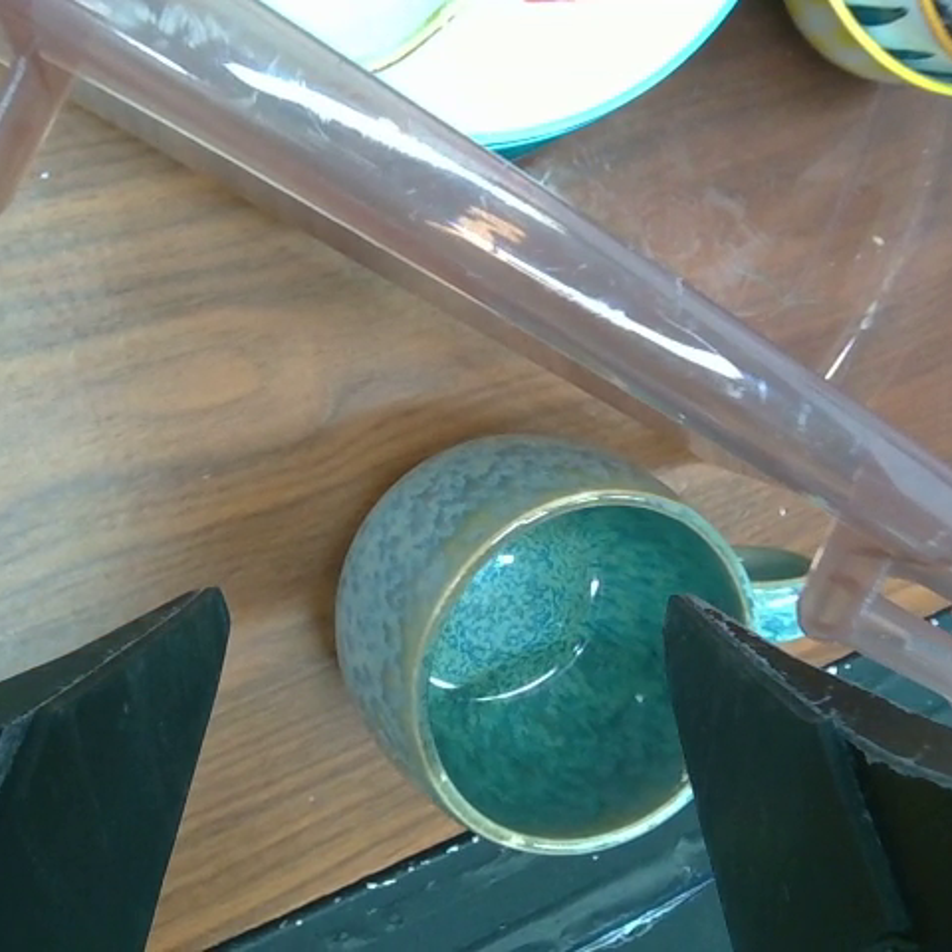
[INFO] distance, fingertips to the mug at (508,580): 11cm
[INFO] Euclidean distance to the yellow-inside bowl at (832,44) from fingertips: 21cm
